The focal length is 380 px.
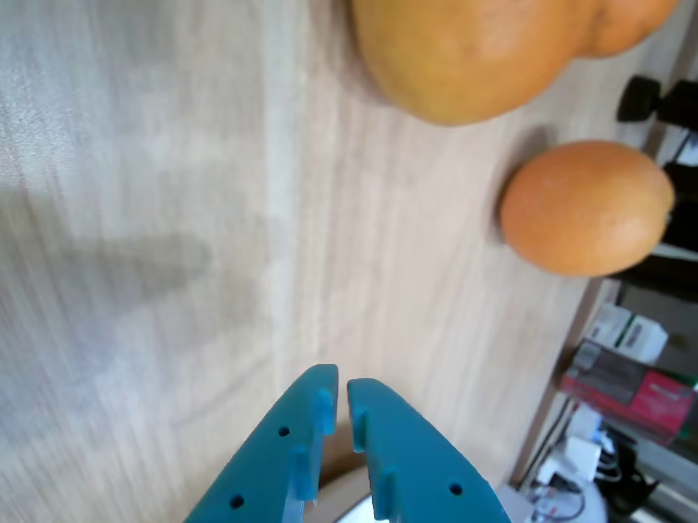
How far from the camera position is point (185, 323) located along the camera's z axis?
14.3cm

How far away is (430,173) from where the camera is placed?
0.19m

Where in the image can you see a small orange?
(587, 207)

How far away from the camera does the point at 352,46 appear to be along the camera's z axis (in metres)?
0.14
